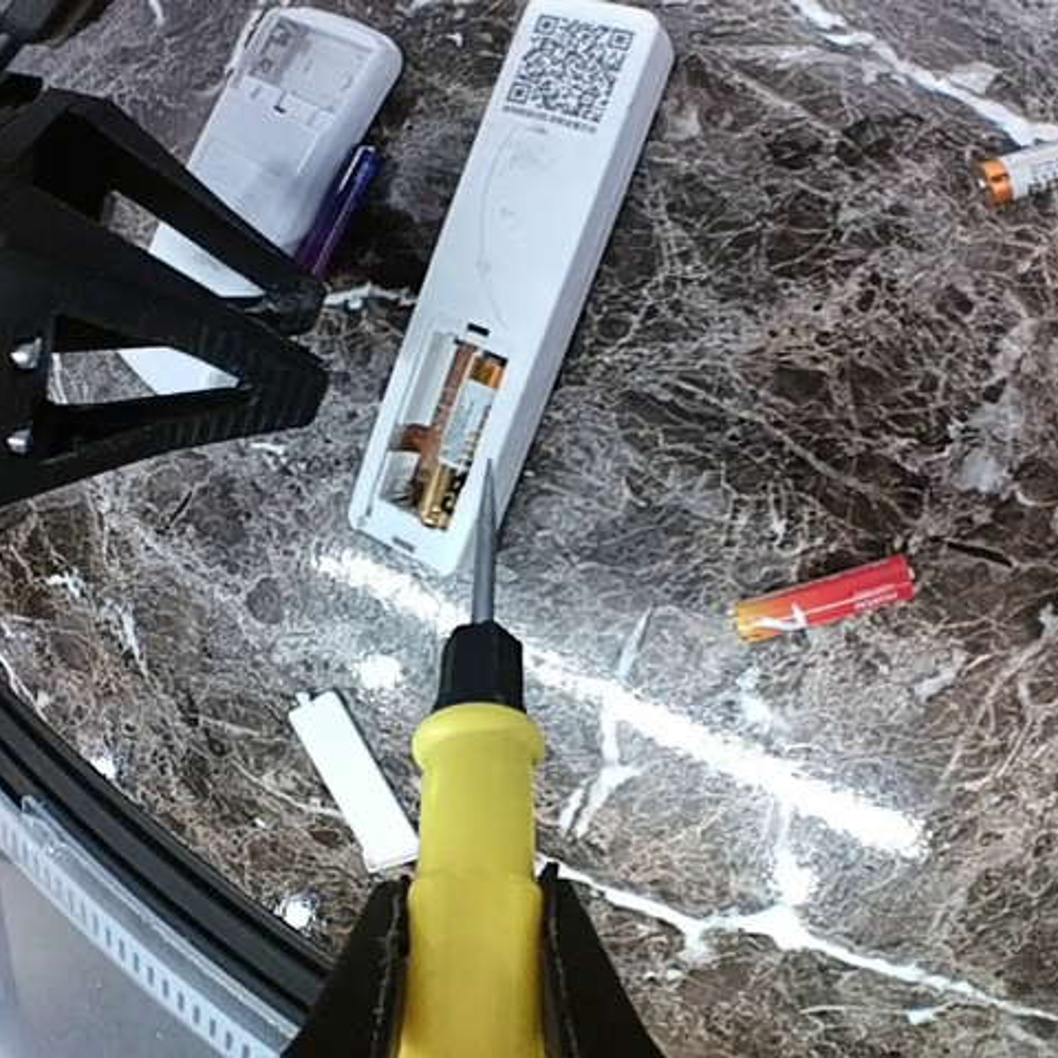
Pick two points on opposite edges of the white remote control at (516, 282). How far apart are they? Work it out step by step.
True size ≈ 3.8 cm
Edge pixels: (435, 252), (582, 307)
Size in pixels = sqrt((582 - 435)^2 + (307 - 252)^2) = 157 px
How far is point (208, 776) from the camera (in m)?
0.271
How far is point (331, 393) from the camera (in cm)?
22.0
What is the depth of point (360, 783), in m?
0.234
